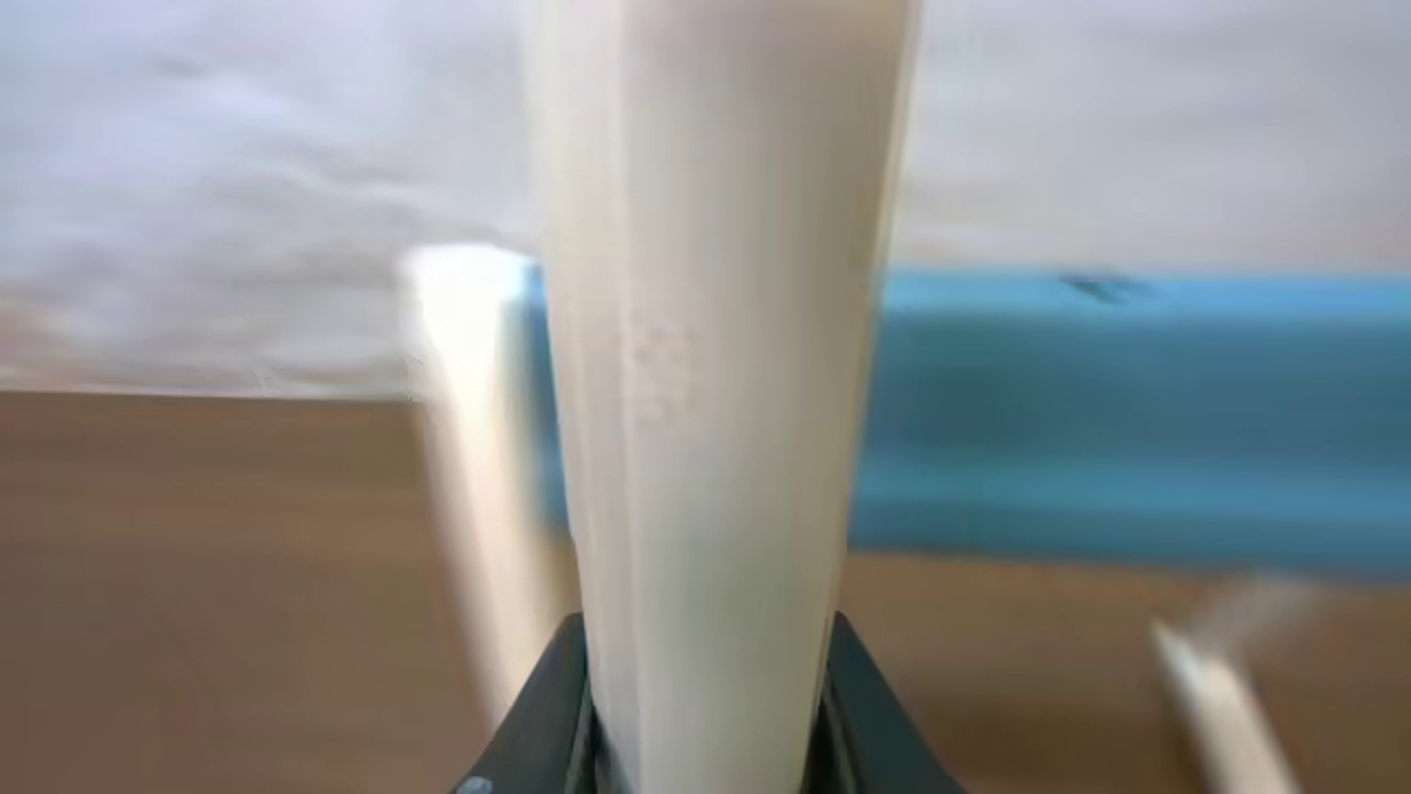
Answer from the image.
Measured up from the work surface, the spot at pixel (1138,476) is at 23.5 cm.
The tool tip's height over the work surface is 27.8 cm.
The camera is 36.8 cm above the work surface.
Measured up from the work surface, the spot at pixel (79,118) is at 23.6 cm.
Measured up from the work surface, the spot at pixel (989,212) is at 16.5 cm.
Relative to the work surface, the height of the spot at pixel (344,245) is 14.6 cm.
